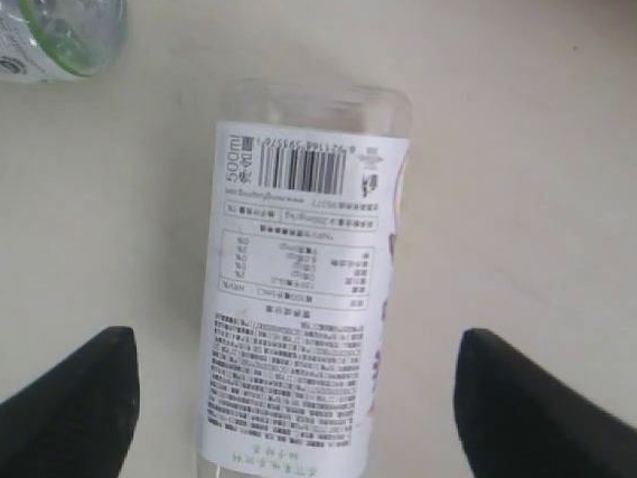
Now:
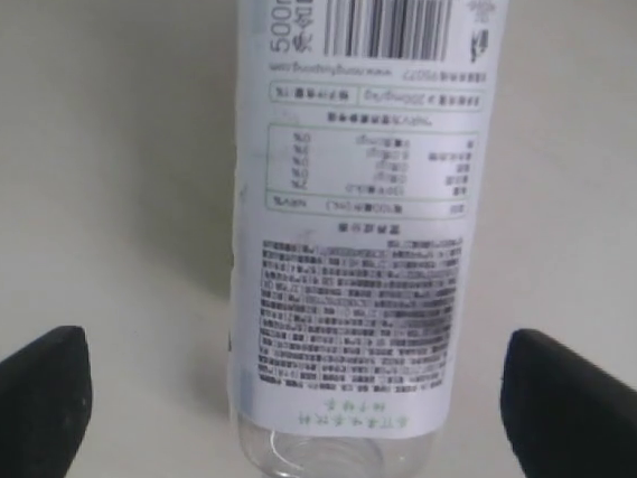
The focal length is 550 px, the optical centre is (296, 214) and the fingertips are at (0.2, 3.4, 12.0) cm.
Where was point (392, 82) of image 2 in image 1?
[304, 207]
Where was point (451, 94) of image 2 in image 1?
[348, 218]
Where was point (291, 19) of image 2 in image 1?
[238, 161]
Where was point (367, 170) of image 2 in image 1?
[287, 268]
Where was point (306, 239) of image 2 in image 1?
[243, 315]
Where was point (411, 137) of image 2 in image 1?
[318, 247]
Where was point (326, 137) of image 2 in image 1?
[258, 242]
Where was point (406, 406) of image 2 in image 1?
[315, 459]
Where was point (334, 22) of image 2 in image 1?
[265, 165]
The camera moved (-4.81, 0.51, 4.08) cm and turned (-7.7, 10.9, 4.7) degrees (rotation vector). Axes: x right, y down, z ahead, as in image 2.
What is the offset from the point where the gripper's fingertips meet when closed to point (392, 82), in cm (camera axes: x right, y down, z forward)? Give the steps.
Same point in image 1: (304, 207)
Lens distortion: small
Without the rotation = (304, 207) rotated by (7.7, -10.9, -4.7) degrees = (194, 135)
Shift in x = 194 - 392 = -198 px
Pixels from centre = 194 - 296 = -102 px
Depth = (focal length * move right - pixels from centre * move ahead) / shift = (550 * (-4.81) - (-102) * 4.08) / (-198) = (-2645.5 - (-416.16)) / (-198) = -2229.34 / (-198) = 11.3 cm
Right of the camera = (x - centre x) * depth / focal length = (392 - 296) * 11.3 / 550 = 2.0 cm
Down from the camera = (y - centre y) * depth / focal length = (82 - 214) * 11.3 / 550 = -2.7 cm
Offset = (right, down, depth) - fingertips = (2.0, -2.7, 11.3) - (0.2, 3.4, 12.0) = (1.8, -6.1, -0.7) cm
Between the fingers? no
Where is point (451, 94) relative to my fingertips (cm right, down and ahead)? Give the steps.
Same point in image 1: (348, 218)
Lens distortion: small
Without the rotation = (348, 218) rotated by (7.7, -10.9, -4.7) degrees = (240, 144)
Shift in x = 240 - 451 = -211 px
Pixels from centre = 240 - 296 = -56 px
Depth = (focal length * move right - pixels from centre * move ahead) / shift = (550 * (-4.81) - (-56) * 4.08) / (-211) = (-2645.5 - (-228.48)) / (-211) = -2417.02 / (-211) = 11.5 cm
Right of the camera = (x - centre x) * depth / focal length = (451 - 296) * 11.5 / 550 = 3.2 cm
Down from the camera = (y - centre y) * depth / focal length = (94 - 214) * 11.5 / 550 = -2.5 cm
Offset = (right, down, depth) - fingertips = (3.2, -2.5, 11.5) - (0.2, 3.4, 12.0) = (3.0, -5.9, -0.5) cm
Between the fingers? no
